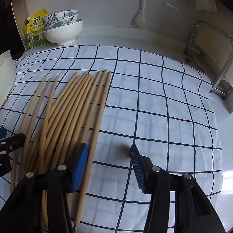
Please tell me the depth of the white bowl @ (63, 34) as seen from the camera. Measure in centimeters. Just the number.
22.8
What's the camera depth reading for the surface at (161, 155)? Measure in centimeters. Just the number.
12.3
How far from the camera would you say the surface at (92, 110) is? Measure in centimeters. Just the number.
14.5
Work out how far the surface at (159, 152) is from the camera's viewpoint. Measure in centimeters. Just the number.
12.4
